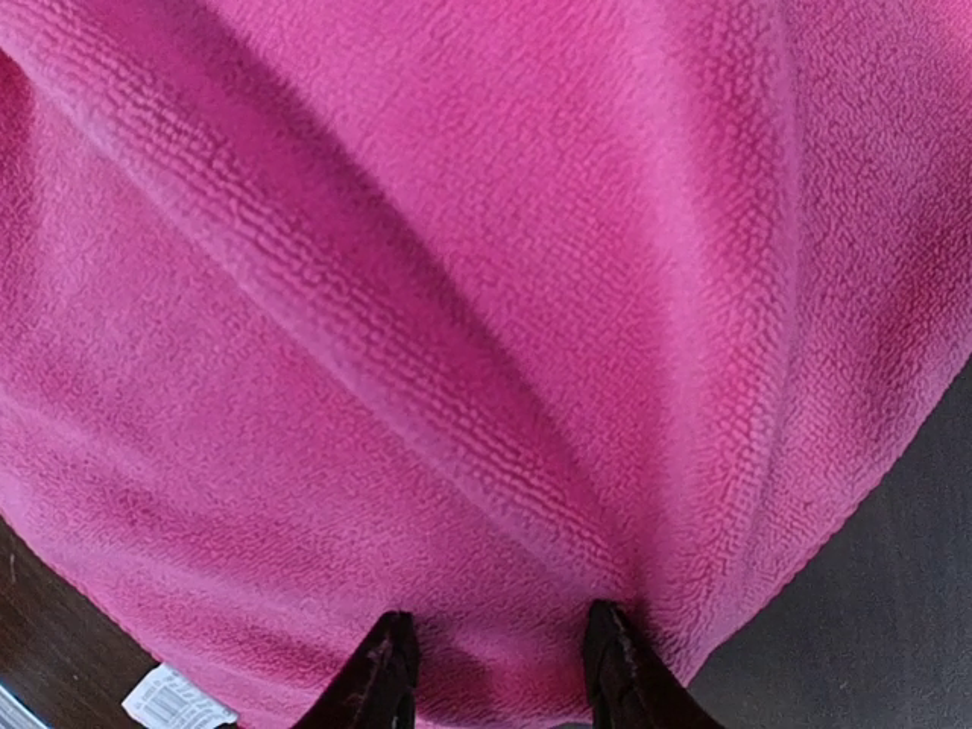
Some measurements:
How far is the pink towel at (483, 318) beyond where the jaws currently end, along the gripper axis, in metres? 0.005
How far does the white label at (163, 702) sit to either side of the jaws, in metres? left by 0.099
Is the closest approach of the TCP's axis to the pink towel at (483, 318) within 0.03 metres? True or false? false
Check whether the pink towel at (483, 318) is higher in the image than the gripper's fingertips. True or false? true
